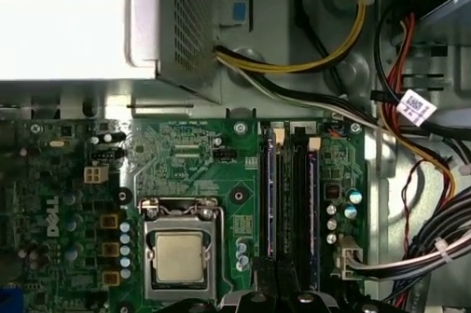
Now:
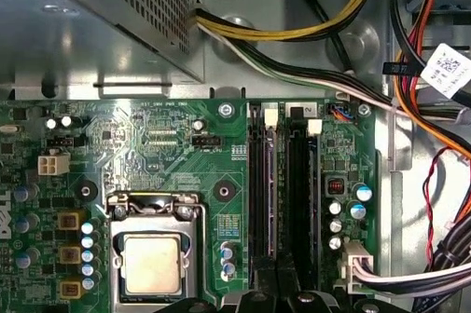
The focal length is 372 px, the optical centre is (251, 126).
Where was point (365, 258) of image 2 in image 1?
[356, 250]
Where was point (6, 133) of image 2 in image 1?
[55, 147]
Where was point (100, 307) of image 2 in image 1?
[134, 293]
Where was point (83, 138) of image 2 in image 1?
[120, 151]
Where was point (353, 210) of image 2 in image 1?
[346, 211]
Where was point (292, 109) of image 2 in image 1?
[296, 128]
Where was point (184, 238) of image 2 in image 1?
[205, 235]
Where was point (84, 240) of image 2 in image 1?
[122, 237]
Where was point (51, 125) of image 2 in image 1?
[95, 141]
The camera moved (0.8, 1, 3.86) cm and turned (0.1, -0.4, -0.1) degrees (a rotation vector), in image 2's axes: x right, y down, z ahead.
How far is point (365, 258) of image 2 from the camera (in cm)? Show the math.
Match in image 1: (356, 250)
Lens distortion: small
Without the rotation = (356, 250) rotated by (-0.1, 0.4, 0.1) degrees = (359, 251)
Shift in y = 251 − 258 = -7 px, too small to triangulate
Depth ≈ 17.6 cm
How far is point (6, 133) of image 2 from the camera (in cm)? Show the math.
Match in image 1: (55, 147)
Lens distortion: small
Without the rotation = (55, 147) rotated by (-0.1, 0.4, 0.1) degrees = (58, 147)
Shift in x = 58 − 6 = 52 px
Pixels from centre = 58 − 251 = -193 px
Depth = (focal length × move right − pixels from centre × move ahead) / shift = (372 × 0.8 − (-193) × 3.86) / 52 = (297.6 − (-744.98)) / 52 = 1042.58 / 52 = 20.0 cm
